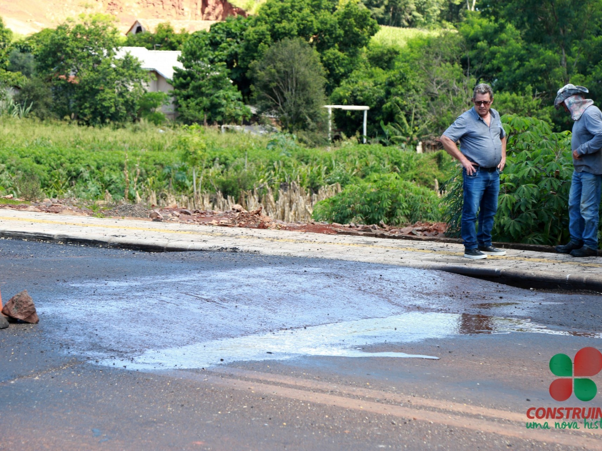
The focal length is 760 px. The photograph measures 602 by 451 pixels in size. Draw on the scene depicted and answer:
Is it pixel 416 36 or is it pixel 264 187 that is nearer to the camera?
pixel 264 187

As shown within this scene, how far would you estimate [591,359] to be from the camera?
478cm

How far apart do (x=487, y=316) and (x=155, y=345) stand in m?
2.71

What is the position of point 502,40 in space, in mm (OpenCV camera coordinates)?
(11407, -10496, 42747)

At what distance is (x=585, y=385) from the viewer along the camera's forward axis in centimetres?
428

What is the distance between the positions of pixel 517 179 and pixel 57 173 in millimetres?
15740

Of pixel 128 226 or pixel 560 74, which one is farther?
pixel 560 74

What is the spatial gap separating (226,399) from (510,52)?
3694cm

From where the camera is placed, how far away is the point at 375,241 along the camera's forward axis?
404 inches

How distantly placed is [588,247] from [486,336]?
3.93 meters

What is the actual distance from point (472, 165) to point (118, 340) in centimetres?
495

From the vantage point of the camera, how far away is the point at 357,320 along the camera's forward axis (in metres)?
5.96

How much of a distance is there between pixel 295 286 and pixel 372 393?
3.05 metres

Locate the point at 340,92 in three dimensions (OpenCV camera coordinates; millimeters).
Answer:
(2545, -8650, 49068)

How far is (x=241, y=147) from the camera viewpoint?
29357 mm

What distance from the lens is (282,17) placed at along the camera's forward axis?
55738 mm

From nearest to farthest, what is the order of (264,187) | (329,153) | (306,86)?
(264,187) < (329,153) < (306,86)

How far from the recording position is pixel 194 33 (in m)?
63.4

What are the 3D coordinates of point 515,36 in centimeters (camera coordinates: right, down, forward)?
(1205, -1064, 4227)

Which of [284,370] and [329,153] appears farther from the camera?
[329,153]

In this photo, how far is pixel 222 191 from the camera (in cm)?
1904

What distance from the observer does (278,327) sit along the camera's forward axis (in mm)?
5616

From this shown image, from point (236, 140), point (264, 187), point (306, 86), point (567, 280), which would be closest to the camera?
point (567, 280)
